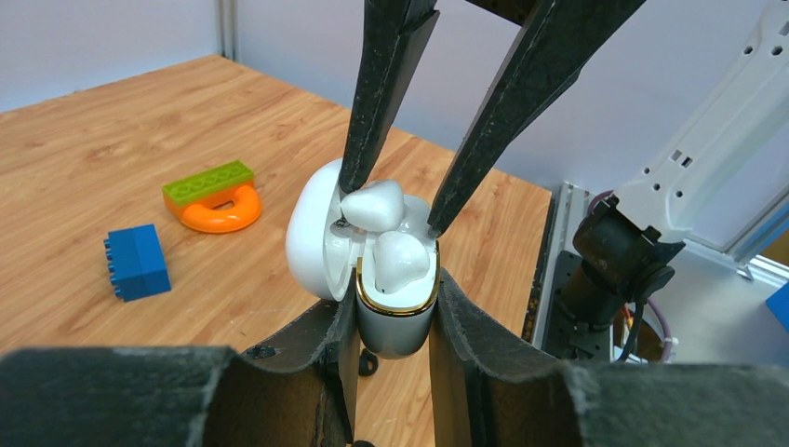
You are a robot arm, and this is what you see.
[request] For this image, determine the depth of the white earbud at [401, 256]. Round it.
[reply] Roughly 0.10 meters.
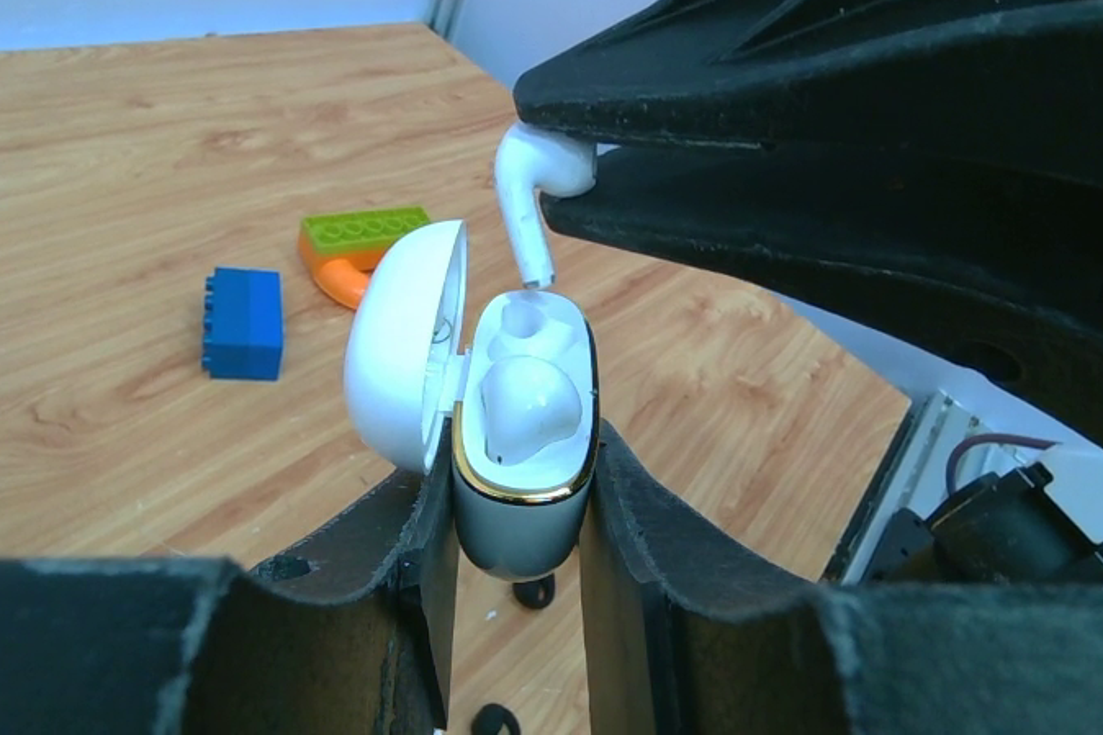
[request] For this image, determine the depth of the white charging case. Round it.
[reply] Roughly 0.11 meters.
